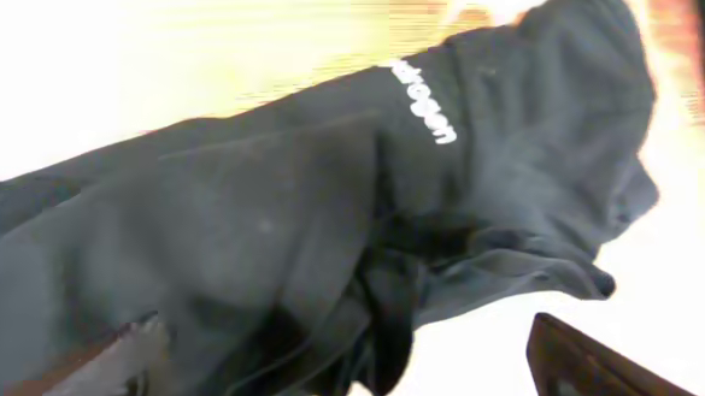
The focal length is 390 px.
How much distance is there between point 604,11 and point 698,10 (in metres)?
0.23

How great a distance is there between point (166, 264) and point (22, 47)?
10.6cm

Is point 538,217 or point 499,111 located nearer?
point 499,111

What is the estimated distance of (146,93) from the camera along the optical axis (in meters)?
0.17

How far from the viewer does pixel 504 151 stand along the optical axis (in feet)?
0.67

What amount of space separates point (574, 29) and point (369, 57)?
4.43 inches

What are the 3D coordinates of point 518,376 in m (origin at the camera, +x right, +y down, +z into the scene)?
(0.107, 0.115, 0.252)

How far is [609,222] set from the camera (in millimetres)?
238

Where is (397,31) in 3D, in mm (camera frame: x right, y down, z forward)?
(25, -94, 218)

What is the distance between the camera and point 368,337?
6.33 inches

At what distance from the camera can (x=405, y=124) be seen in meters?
0.18

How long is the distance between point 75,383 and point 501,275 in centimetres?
19.3

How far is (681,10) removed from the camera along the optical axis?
13.49 inches

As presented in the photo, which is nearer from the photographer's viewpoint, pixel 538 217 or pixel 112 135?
pixel 112 135

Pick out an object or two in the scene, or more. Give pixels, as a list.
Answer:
- black garment [325,205]

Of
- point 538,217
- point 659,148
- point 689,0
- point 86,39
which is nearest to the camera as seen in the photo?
point 86,39

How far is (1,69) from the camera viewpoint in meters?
0.14

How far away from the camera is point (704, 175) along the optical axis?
354 mm
